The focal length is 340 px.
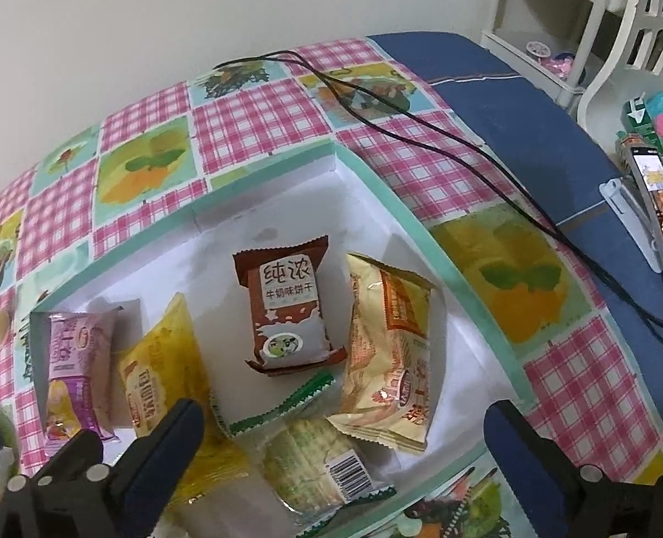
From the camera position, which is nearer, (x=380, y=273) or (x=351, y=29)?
(x=380, y=273)

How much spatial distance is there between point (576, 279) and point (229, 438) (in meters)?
0.27

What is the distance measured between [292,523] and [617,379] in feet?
0.81

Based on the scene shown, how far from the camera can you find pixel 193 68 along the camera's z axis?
0.37 metres

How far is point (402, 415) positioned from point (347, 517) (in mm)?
65

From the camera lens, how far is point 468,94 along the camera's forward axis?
0.34m

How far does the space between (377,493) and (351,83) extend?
37.9 cm

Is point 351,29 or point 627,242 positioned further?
point 351,29

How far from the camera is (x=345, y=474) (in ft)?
0.48

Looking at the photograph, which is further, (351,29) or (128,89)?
(351,29)

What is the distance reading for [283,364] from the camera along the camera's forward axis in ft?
0.57

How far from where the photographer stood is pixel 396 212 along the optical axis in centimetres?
22.7

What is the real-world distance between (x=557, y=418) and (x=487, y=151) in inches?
9.50

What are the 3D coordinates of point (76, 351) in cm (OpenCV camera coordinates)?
(-16.6, 4.8, 16.9)

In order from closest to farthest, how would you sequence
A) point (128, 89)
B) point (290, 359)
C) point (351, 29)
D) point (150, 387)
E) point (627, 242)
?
point (150, 387), point (290, 359), point (627, 242), point (128, 89), point (351, 29)

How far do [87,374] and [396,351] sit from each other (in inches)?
7.32

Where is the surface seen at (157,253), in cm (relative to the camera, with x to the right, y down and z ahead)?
(-13.5, -1.4, 23.8)

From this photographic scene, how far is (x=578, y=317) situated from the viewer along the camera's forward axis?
203 mm

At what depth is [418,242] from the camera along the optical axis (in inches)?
8.51

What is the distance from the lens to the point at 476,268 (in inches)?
8.90

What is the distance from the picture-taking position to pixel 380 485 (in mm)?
153

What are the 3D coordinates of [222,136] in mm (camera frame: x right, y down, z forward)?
(-107, -132, 303)

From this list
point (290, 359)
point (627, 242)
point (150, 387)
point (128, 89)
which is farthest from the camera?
point (128, 89)
